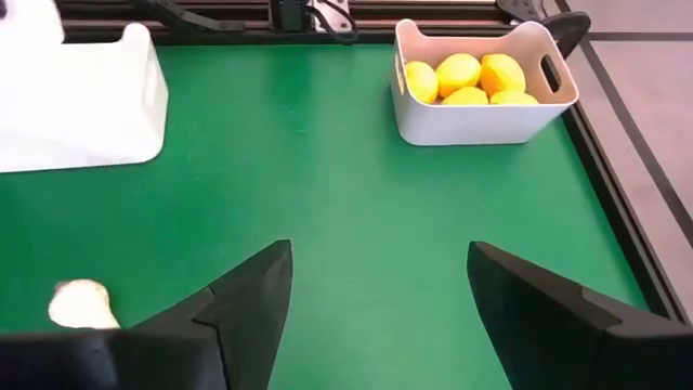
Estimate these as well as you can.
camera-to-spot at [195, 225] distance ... 14.4 inches
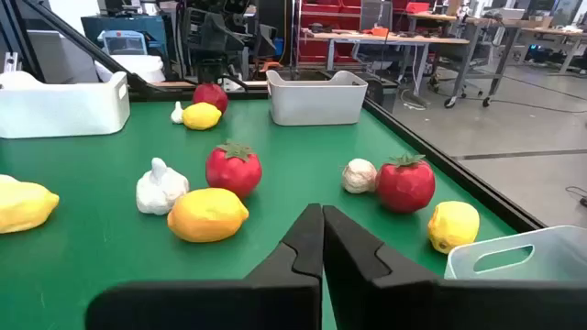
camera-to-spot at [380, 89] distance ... 31.6 inches
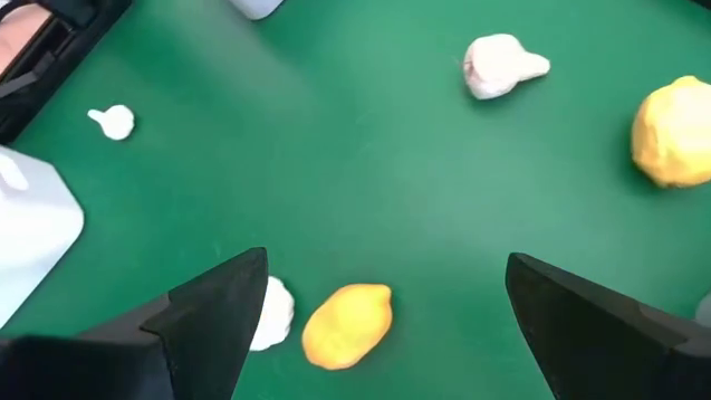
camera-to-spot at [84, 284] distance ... 15.4 inches
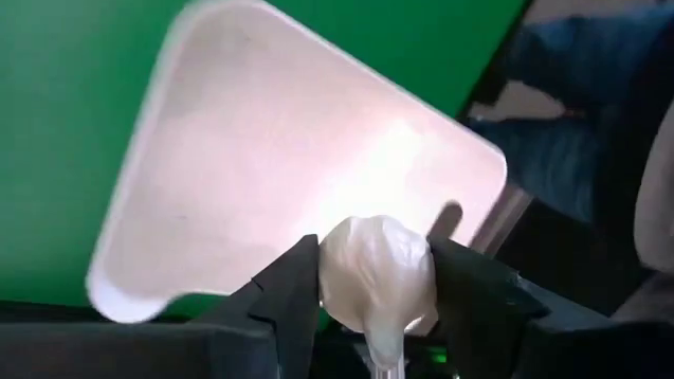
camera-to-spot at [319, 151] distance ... 9.7 inches
